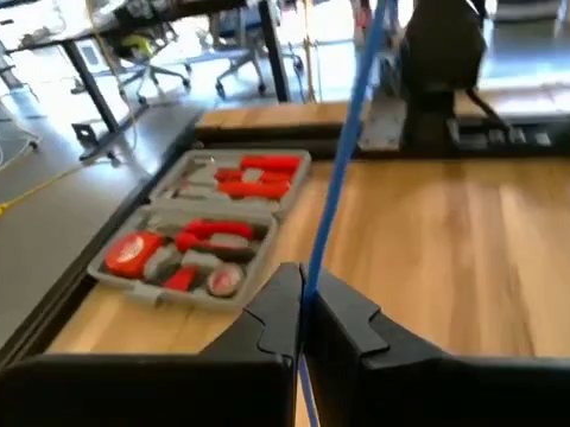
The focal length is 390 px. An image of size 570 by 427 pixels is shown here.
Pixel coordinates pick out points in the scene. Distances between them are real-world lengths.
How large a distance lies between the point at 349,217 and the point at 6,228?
2.494 m

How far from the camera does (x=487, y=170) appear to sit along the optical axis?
0.470m

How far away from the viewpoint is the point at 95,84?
2.657 meters

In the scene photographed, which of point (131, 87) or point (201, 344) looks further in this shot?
point (131, 87)

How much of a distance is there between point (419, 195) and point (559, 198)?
134 mm

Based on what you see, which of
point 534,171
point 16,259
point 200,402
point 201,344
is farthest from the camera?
point 16,259

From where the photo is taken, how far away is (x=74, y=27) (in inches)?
82.59

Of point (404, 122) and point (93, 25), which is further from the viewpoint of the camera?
point (93, 25)

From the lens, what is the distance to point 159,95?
340.1cm

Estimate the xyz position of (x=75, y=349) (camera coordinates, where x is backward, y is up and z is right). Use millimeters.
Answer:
(-381, -142, -218)

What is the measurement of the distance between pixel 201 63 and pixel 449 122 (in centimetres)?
371.3

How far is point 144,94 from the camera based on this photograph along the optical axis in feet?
11.376

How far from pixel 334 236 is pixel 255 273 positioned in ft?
0.328

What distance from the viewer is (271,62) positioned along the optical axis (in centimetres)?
214.2

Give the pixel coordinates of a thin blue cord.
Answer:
(340, 154)

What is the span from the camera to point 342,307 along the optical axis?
7.6 cm

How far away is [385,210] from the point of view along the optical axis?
0.450 metres

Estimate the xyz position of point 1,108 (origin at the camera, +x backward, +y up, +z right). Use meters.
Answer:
(-3.902, 1.138, -3.060)
